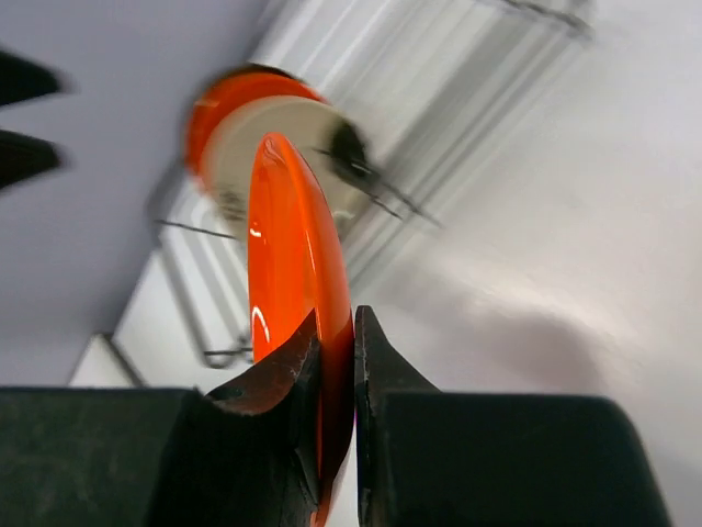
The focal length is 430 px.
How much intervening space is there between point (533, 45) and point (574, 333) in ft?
0.83

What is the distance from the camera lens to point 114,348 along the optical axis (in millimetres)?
661

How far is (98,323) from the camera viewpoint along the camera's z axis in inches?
27.30

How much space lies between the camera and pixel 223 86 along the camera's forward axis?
1.298 ft

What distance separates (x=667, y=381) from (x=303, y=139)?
319 mm

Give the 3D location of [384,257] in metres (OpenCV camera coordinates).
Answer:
(0.022, -0.003, 0.400)

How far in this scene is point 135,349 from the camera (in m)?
0.63

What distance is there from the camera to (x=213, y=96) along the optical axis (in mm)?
396

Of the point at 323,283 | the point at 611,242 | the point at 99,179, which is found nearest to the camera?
the point at 323,283

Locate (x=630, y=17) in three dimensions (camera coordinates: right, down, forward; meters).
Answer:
(0.210, -0.190, 0.332)

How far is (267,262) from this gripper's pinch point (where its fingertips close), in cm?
7.9

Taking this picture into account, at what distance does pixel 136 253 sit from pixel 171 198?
105mm

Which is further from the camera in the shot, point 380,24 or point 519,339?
point 380,24

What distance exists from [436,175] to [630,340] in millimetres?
205

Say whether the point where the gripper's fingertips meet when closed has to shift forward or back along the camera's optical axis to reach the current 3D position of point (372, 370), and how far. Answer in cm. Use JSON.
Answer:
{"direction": "back", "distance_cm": 6.1}

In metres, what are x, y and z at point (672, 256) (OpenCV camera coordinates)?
(0.197, -0.003, 0.269)

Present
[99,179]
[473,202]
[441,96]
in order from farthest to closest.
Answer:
[99,179]
[441,96]
[473,202]

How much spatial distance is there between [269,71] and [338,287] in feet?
1.14

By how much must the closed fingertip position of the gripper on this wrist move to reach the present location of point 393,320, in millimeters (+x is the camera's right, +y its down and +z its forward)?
(34, 33, 229)

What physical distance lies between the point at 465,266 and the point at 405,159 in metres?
0.13

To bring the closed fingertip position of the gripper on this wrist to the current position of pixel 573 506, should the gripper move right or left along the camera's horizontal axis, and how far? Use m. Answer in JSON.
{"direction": "right", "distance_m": 0.020}

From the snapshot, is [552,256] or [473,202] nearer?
[552,256]

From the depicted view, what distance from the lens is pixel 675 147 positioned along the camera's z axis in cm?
28.7

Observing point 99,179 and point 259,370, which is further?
point 99,179

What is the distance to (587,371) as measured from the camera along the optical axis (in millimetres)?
278

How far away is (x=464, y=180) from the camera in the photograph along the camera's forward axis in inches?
14.81

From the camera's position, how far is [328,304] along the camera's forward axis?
117 mm
